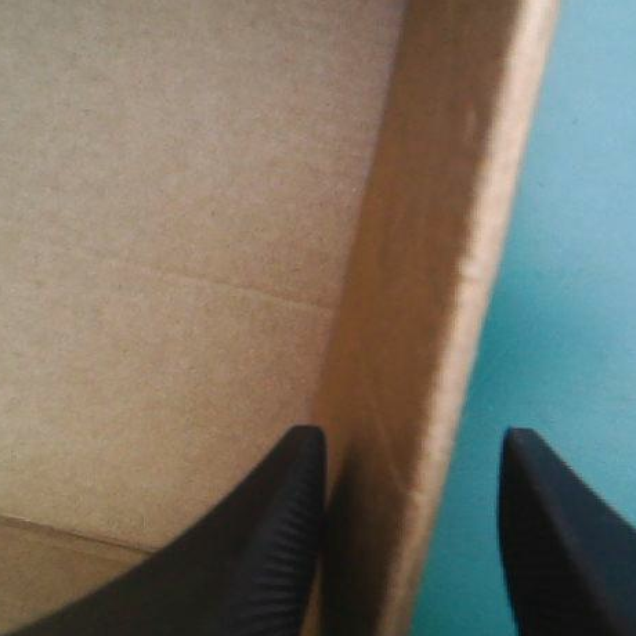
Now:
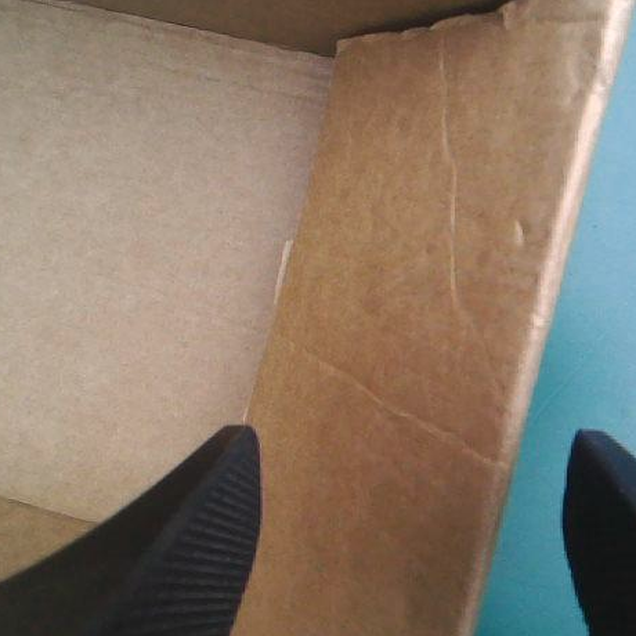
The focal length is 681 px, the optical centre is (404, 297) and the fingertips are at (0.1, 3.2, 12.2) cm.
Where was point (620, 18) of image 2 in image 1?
out of view
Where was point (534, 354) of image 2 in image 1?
[467, 323]
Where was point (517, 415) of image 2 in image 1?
[440, 419]
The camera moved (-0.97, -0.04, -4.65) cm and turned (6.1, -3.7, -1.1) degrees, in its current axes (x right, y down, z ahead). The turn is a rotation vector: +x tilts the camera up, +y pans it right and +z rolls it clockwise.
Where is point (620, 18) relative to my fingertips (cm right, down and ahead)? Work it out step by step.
Same point in image 1: out of view, so can't triangulate
Estimated depth ≈ 11.5 cm
Right of the camera = (x - centre x) · depth / focal length = (620 - 404) · 11.5 / 681 = 3.6 cm
Down from the camera = (y - centre y) · depth / focal length = (18 - 297) · 11.5 / 681 = -4.7 cm
From the fingertips = (right, down, depth) - fingertips = (3.6, -4.7, 11.5) - (0.1, 3.2, 12.2) = (3.5, -7.9, -0.7) cm
Between the fingers? no
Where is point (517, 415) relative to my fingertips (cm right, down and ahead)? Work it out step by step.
Same point in image 1: (440, 419)
Lens distortion: small
Without the rotation = (440, 419) rotated by (-6.1, 3.7, 1.1) degrees = (483, 498)
Parallax in y = 498 - 415 = 83 px
Pixels from centre = 498 - 297 = 201 px
Depth = (focal length · move down - pixels from centre · move ahead) / parallax = (681 · (-0.04) - 201 · (-4.65)) / 83 = (-27.24 - (-934.65)) / 83 = 907.41 / 83 = 10.9 cm
Right of the camera = (x - centre x) · depth / focal length = (517 - 404) · 10.9 / 681 = 1.8 cm
Down from the camera = (y - centre y) · depth / focal length = (415 - 297) · 10.9 / 681 = 1.9 cm
From the fingertips = (right, down, depth) - fingertips = (1.8, 1.9, 10.9) - (0.1, 3.2, 12.2) = (1.7, -1.3, -1.3) cm
Between the fingers? maybe
